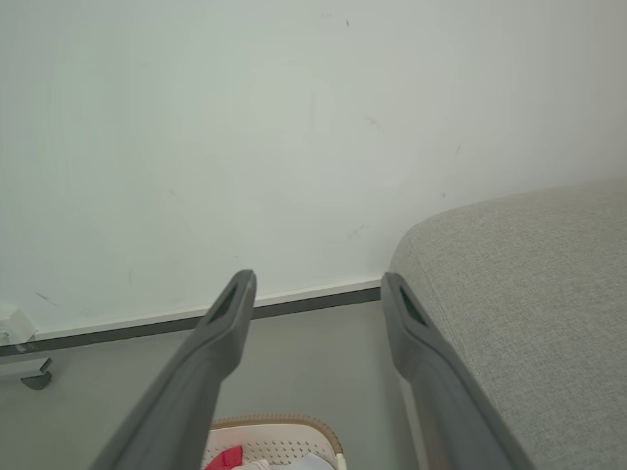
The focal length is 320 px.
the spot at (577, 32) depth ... 52.6 cm
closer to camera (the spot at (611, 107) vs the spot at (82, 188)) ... The spot at (611, 107)
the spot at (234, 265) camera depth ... 76.9 cm
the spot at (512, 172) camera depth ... 64.5 cm
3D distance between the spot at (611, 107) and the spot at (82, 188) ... 107.0 cm
